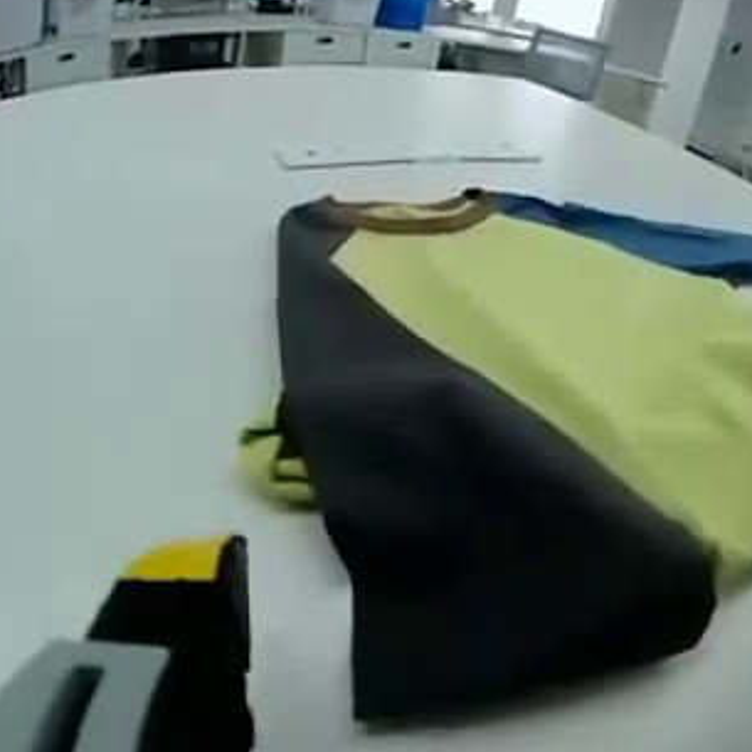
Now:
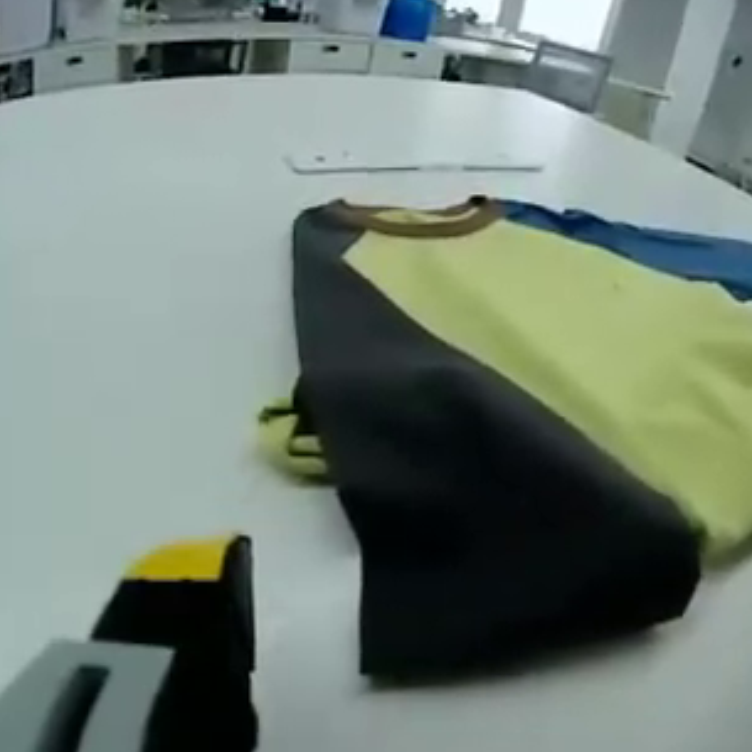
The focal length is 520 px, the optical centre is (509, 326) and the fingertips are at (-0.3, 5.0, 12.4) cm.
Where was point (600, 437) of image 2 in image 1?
[604, 454]
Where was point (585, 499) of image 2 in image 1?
[585, 519]
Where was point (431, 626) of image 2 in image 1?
[426, 664]
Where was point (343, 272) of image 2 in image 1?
[331, 275]
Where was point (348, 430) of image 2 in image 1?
[335, 451]
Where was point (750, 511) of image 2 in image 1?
out of view
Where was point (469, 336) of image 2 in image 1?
[464, 343]
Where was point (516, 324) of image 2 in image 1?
[513, 328]
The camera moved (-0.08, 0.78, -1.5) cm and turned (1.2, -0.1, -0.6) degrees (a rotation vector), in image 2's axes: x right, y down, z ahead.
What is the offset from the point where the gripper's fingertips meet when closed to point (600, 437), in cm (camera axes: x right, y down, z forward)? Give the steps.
Same point in image 1: (604, 454)
Lens distortion: small
With the camera's turn undone = (604, 454) rotated by (-1.2, 0.1, 0.6) degrees = (604, 467)
Shift in y = 467 − 437 = 30 px
Pixels from centre = 467 − 326 = 141 px
Depth = (focal length × move down − pixels from centre × move ahead) ÷ shift = (520 × 0.78 − 141 × (-1.5)) ÷ 30 = (405.6 − (-211.5)) ÷ 30 = 617.1 ÷ 30 = 20.6 cm
Right of the camera = (x − centre x) × depth ÷ focal length = (600 − 509) × 20.6 ÷ 520 = 3.6 cm
Down from the camera = (y − centre y) × depth ÷ focal length = (437 − 326) × 20.6 ÷ 520 = 4.4 cm
Offset = (right, down, depth) − fingertips = (3.6, 4.4, 20.6) − (-0.3, 5.0, 12.4) = (3.9, -0.6, 8.2) cm
Between the fingers? no
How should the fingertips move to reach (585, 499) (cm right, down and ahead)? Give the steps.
Same point in image 1: (585, 519)
Lens distortion: too large to triangulate
Estimated depth ≈ 16.2 cm
Right of the camera ≈ 2.5 cm
Down from the camera ≈ 5.7 cm
Offset = (right, down, depth) − fingertips = (2.5, 5.7, 16.2) − (-0.3, 5.0, 12.4) = (2.8, 0.7, 3.8) cm
Between the fingers? no
